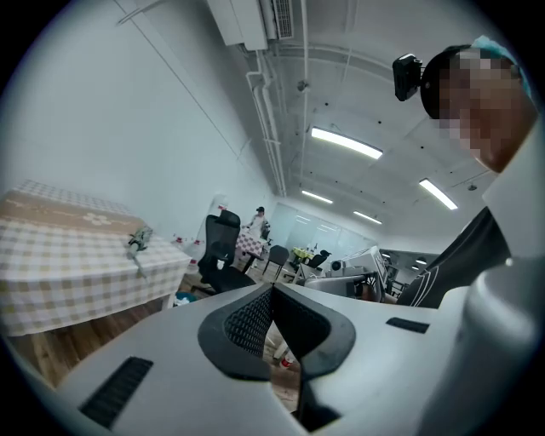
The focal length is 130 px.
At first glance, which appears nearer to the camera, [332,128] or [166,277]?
[166,277]

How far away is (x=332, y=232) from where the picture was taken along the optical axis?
470.7cm

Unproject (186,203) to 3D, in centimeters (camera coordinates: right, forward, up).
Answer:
(-112.4, 152.7, 18.5)

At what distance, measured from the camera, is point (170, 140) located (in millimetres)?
971

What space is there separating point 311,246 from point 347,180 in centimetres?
269.5

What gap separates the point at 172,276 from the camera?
1.565 ft

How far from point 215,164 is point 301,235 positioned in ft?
12.885

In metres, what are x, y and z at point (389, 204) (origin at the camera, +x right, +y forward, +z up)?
(4.298, 3.719, 0.478)

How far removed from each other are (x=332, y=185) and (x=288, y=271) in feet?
10.901

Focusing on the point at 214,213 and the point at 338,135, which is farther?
the point at 214,213

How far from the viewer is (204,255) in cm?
111.1

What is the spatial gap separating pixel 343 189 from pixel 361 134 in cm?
252.3

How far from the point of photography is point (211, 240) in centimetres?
119.5

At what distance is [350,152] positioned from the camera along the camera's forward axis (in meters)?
2.628

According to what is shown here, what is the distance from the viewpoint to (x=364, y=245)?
14.750 feet

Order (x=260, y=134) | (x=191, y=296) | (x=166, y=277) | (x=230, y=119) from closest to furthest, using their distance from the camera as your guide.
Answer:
(x=166, y=277)
(x=191, y=296)
(x=230, y=119)
(x=260, y=134)

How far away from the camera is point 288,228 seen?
490.3 centimetres
